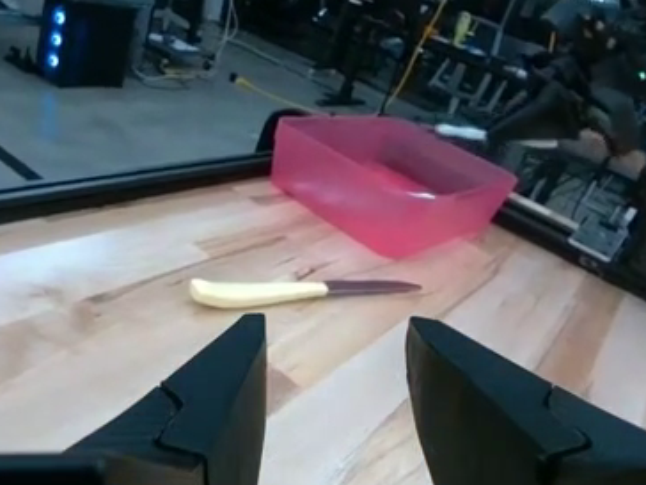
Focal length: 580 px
How far are the gripper fingertips from the knife near [220, 295] in centimeters? A rough figure will do.
roughly 27 centimetres
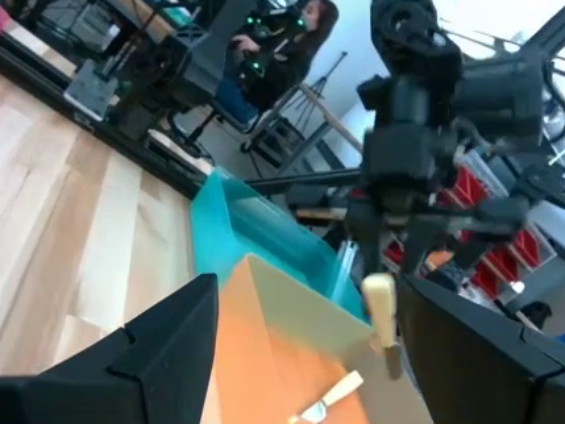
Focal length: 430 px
How far are the gripper fingertips from the knife near [350, 381] in centimeters? A rough figure will do.
roughly 44 centimetres
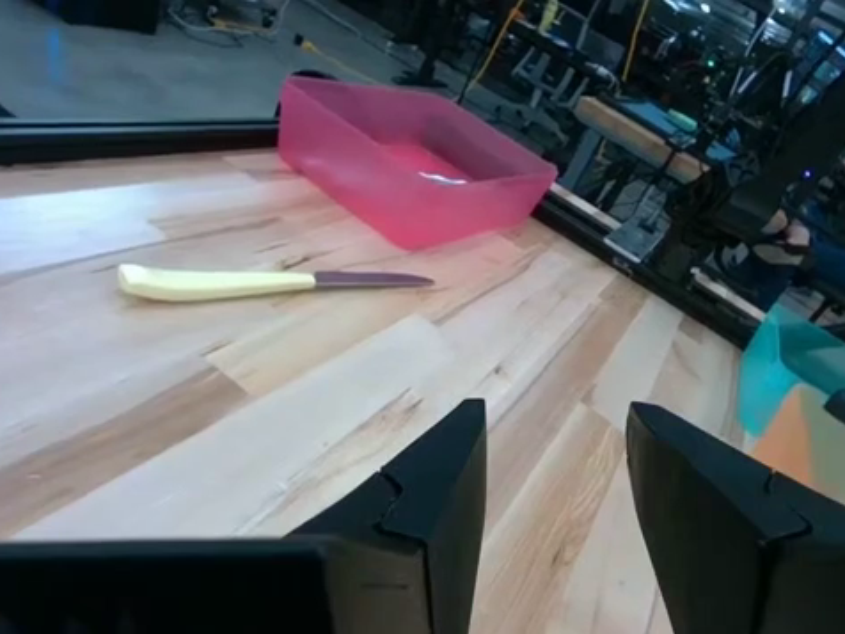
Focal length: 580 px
How far are the gripper fingertips from the knife near [165, 285] in centimeters? A rough figure will do.
roughly 27 centimetres
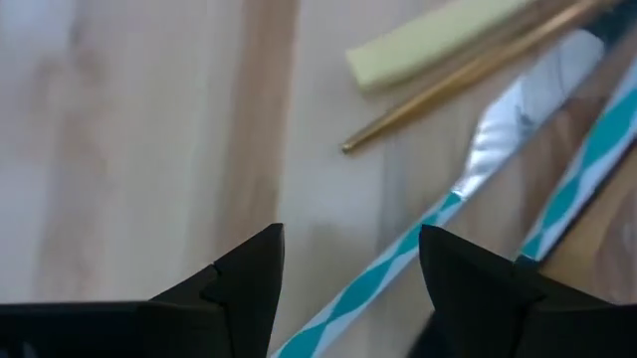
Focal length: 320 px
How far are the gripper fingertips from the knife near [535, 94] in centimeters? A rough figure will do.
roughly 9 centimetres
